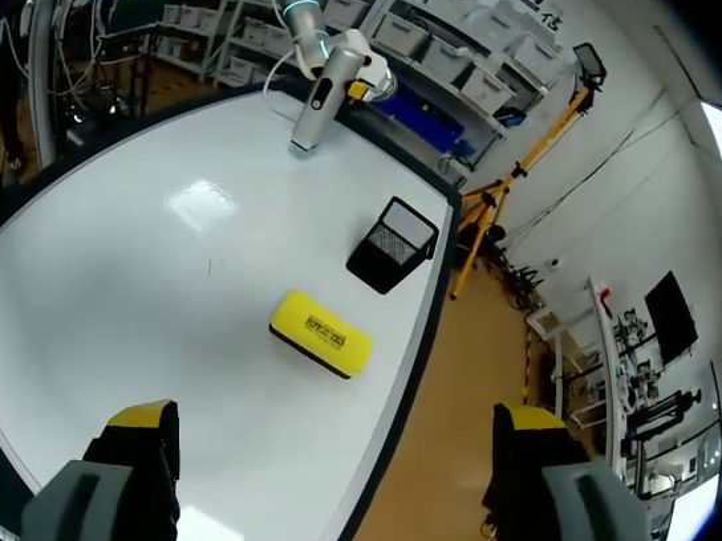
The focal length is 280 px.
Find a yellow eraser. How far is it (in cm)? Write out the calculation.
Location: (309, 326)
Opposite edges: (278, 307), (365, 364)
Size in the image = sqrt((365 - 278)^2 + (364 - 307)^2) = 104 px
Real size ≈ 11.3 cm
Depth = focal length * real size / size in the image = 280 * 11.3 / 104 = 30.4 cm
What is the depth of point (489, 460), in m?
1.208
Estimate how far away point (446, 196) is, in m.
0.674
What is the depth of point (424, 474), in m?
1.045
